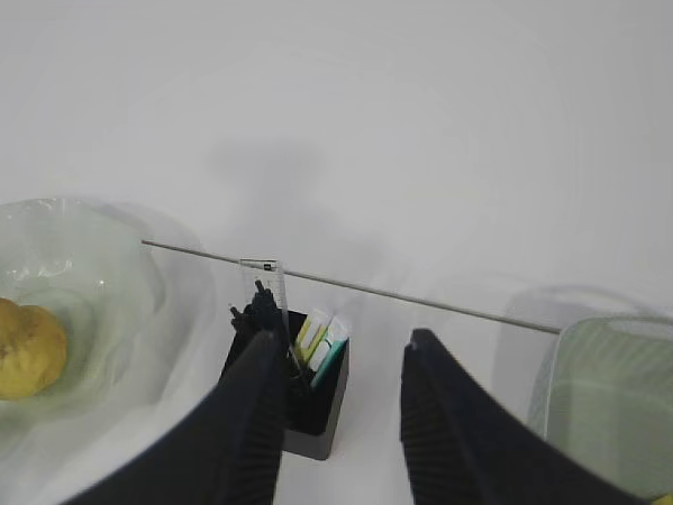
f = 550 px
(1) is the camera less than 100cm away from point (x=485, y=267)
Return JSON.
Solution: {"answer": true}
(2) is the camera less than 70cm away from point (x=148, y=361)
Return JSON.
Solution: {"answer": true}
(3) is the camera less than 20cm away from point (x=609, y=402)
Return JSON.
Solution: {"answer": false}
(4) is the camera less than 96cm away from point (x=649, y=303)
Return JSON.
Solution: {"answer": true}
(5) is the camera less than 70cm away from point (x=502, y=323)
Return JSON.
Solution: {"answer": true}
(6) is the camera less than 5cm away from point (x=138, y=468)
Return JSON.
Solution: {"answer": false}
